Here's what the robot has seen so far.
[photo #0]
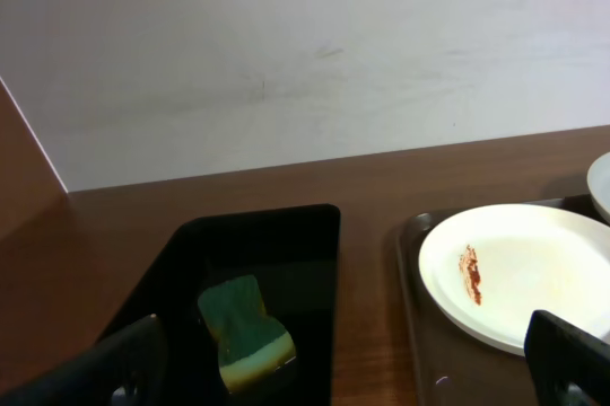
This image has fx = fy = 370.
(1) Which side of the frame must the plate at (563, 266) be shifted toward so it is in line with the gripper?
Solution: left
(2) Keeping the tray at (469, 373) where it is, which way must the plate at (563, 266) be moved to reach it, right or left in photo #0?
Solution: left
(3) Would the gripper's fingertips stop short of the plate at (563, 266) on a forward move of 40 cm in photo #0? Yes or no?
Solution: no
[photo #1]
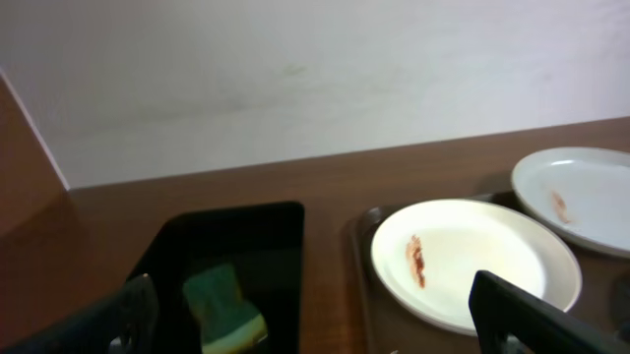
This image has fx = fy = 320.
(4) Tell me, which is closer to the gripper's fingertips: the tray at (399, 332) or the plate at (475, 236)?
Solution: the tray
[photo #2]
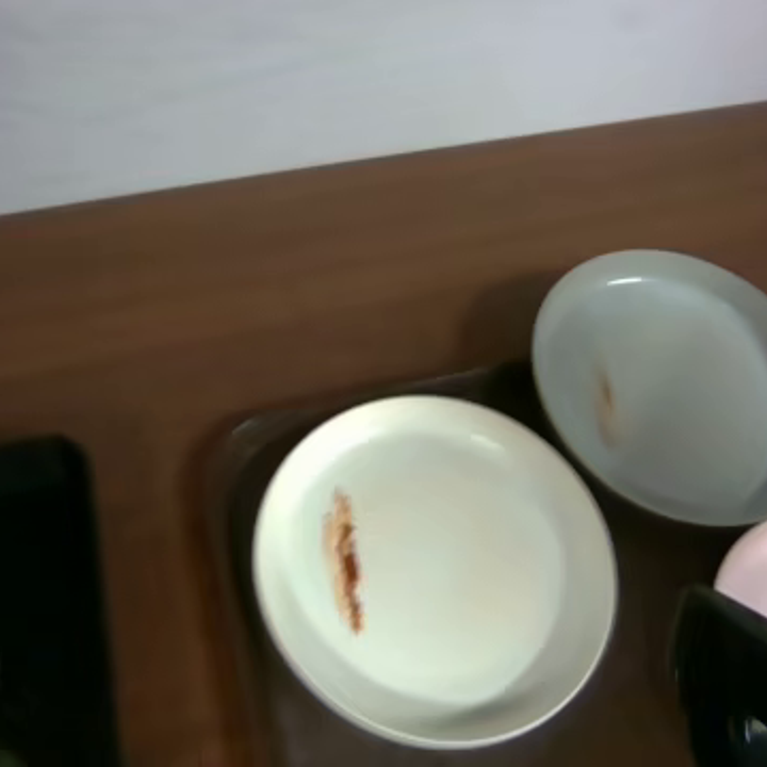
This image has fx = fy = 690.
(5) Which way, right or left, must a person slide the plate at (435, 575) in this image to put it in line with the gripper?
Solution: left
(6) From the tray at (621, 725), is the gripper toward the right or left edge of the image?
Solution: left
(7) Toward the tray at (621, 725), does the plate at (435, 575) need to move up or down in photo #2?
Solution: down
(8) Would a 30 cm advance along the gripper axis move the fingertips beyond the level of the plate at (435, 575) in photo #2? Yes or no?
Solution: yes
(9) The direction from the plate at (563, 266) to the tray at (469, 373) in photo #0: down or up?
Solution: down
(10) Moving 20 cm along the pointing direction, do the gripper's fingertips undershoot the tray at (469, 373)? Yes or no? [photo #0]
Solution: no
